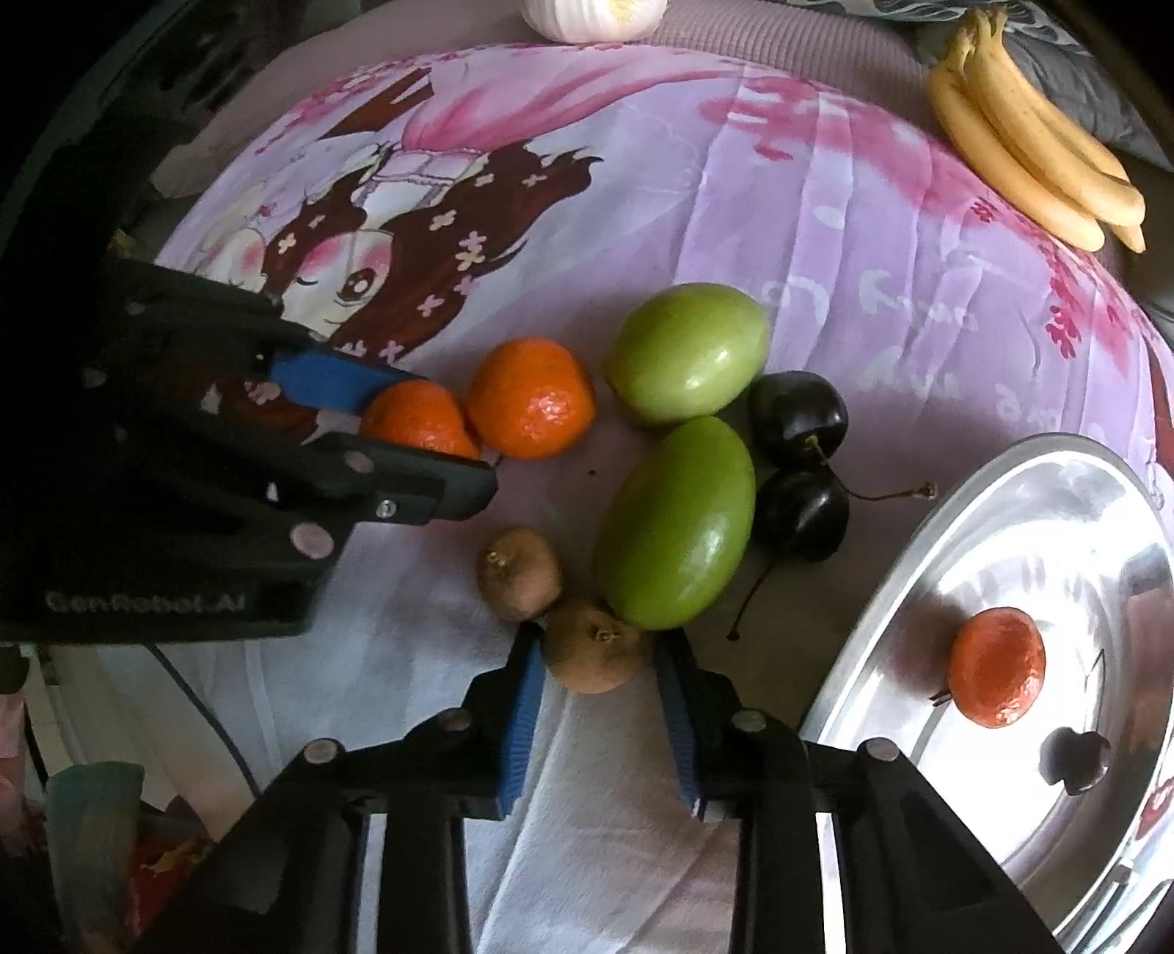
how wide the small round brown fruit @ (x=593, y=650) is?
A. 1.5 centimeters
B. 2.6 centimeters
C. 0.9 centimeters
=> B
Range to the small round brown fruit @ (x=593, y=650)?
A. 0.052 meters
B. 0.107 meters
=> B
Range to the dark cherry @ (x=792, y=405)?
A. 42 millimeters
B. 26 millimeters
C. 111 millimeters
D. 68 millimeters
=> C
